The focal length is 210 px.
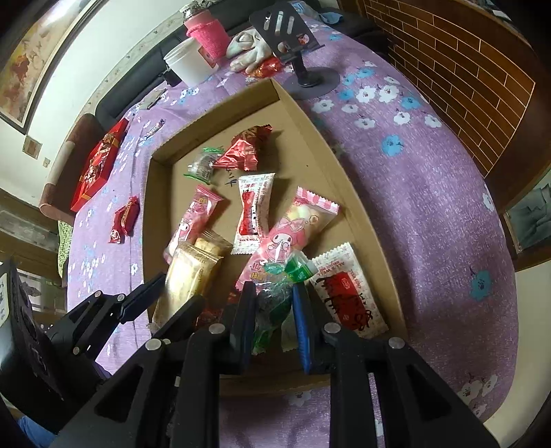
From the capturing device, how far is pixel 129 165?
37.1cm

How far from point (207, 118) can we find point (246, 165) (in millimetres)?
119

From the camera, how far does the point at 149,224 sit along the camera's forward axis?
0.738 feet

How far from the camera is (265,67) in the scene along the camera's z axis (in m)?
0.266

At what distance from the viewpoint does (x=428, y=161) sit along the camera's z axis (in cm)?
13.8

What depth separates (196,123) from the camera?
24.4 cm

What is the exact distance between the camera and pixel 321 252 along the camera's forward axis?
0.541 ft

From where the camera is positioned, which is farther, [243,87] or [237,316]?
[243,87]

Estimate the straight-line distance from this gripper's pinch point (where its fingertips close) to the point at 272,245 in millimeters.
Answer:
38

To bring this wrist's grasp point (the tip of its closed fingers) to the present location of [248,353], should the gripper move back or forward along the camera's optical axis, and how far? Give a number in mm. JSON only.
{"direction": "back", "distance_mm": 54}

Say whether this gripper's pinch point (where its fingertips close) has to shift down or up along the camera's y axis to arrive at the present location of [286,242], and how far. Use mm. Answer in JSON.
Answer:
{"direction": "up", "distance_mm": 28}

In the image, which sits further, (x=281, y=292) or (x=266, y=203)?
(x=266, y=203)

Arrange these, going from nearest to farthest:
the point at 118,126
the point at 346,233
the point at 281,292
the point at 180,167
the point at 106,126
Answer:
the point at 281,292, the point at 346,233, the point at 180,167, the point at 118,126, the point at 106,126

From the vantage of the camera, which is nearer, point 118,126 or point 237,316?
point 237,316

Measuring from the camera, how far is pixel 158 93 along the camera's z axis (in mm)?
463

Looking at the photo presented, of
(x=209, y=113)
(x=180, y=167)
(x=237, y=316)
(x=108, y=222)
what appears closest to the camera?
(x=237, y=316)

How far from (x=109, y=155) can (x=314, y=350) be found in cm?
66.2

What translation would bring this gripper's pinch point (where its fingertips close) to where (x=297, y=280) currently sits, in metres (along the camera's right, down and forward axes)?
(0.012, -0.009, -0.011)

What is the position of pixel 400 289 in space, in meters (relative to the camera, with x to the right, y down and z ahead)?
(0.090, 0.041, 0.128)

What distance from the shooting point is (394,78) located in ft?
0.568

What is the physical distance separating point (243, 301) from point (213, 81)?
1.426 feet

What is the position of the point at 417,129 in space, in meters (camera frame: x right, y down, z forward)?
(0.133, -0.095, 0.146)

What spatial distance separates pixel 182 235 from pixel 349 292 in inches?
6.53

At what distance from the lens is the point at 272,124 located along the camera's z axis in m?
0.231

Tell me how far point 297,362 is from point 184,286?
11.0cm

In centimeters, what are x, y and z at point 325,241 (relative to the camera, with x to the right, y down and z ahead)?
(4.1, 0.8, 16.7)

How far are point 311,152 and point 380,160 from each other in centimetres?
6.8
